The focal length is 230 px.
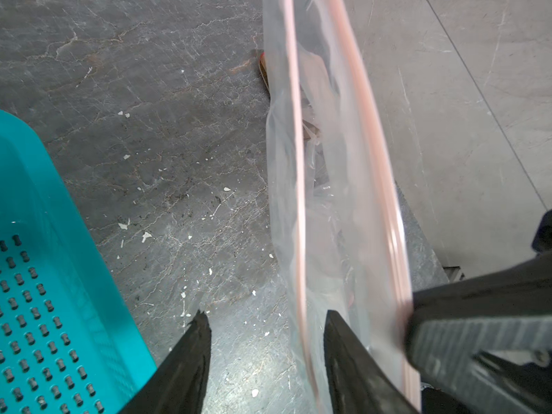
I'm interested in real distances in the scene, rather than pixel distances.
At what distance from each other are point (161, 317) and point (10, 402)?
0.109 metres

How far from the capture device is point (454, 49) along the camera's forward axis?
0.433 m

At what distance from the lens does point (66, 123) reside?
0.239m

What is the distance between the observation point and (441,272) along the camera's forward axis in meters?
0.524

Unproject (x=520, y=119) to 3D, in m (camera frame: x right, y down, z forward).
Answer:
(0.417, -0.141, 0.405)

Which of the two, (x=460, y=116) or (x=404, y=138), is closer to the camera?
(x=460, y=116)

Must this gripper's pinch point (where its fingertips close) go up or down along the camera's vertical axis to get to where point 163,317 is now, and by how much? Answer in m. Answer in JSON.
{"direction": "down", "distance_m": 0.059}

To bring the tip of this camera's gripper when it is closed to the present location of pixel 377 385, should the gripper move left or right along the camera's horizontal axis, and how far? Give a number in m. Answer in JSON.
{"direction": "right", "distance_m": 0.031}

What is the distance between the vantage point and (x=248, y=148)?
1.152ft

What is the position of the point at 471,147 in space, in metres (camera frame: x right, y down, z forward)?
(0.382, -0.109, 0.464)

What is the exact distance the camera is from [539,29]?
35.8cm

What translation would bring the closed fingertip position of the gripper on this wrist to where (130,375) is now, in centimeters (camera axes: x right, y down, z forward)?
(-8.1, 4.4, 3.7)

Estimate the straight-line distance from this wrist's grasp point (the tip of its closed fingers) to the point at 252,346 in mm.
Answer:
208

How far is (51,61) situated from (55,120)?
0.072m

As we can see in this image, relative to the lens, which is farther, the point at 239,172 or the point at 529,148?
the point at 529,148

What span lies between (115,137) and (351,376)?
1.002ft

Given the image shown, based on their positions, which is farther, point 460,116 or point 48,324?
point 460,116

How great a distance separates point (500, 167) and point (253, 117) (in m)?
0.464

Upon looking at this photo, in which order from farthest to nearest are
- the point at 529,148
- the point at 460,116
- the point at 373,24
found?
the point at 373,24, the point at 460,116, the point at 529,148

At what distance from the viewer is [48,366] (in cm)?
18.6

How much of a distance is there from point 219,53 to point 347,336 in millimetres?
425

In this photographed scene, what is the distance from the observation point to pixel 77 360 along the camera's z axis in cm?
19.8

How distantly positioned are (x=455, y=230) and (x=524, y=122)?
8.98 inches

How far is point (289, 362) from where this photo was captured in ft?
0.957

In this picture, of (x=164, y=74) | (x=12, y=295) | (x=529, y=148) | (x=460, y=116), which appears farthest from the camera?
(x=460, y=116)

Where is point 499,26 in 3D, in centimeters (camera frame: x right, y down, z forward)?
(36.9, -28.0, 38.4)

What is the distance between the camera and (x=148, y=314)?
23.2 cm
